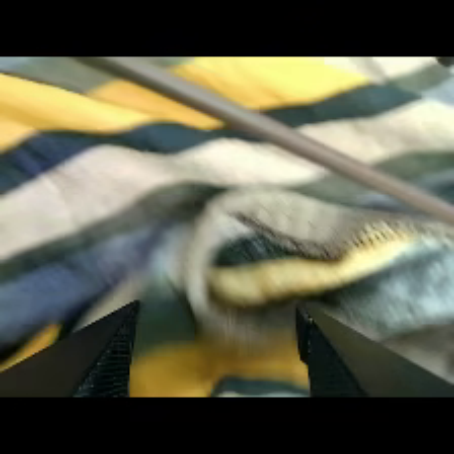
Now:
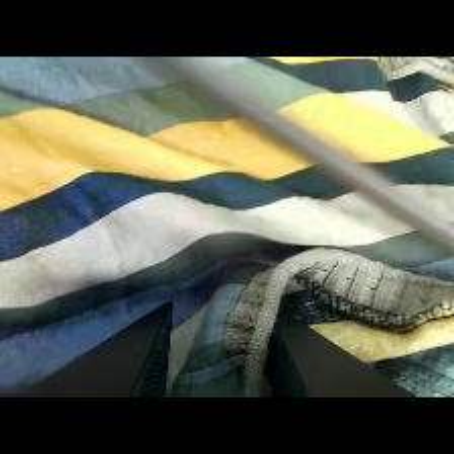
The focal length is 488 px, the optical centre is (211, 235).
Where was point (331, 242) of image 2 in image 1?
[268, 181]
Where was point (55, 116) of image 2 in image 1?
[2, 84]
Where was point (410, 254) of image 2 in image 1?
[343, 189]
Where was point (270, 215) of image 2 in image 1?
[208, 162]
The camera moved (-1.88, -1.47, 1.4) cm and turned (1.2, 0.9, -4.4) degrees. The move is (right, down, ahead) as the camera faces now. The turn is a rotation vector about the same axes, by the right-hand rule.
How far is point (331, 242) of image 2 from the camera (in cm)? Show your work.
Same point in image 1: (268, 181)
Lens distortion: small
Corrected for the turn = (268, 181) rotated by (-1.2, -0.9, 4.4) degrees = (264, 196)
Shift in x = 264 - 331 = -67 px
Pixels from centre = 264 - 211 = 53 px
Depth = (focal length · move right - pixels from centre · move ahead) / shift = (488 · (-1.88) - 53 · 1.4) / (-67) = (-917.44 - 74.2) / (-67) = -991.64 / (-67) = 14.8 cm
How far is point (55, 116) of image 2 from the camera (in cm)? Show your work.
Same point in image 1: (2, 84)
Lens distortion: small
Corrected for the turn = (2, 84) rotated by (-1.2, -0.9, 4.4) degrees = (6, 78)
Shift in x = 6 - 55 = -49 px
Pixels from centre = 6 - 211 = -205 px
Depth = (focal length · move right - pixels from centre · move ahead) / shift = (488 · (-1.88) - (-205) · 1.4) / (-49) = (-917.44 - (-287)) / (-49) = -630.44 / (-49) = 12.9 cm
